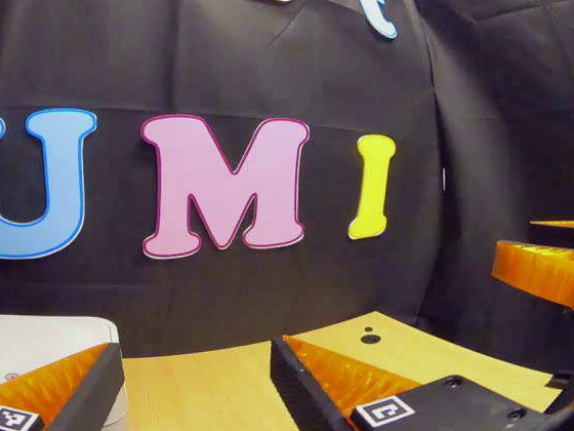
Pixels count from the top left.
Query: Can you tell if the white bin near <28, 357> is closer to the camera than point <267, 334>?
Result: yes
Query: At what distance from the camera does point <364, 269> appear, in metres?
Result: 0.926 metres
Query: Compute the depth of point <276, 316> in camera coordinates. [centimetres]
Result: 82.4 centimetres
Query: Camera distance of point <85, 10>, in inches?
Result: 16.6 inches
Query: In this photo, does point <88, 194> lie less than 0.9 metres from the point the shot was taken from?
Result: yes
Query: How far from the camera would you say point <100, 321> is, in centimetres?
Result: 37.1 centimetres
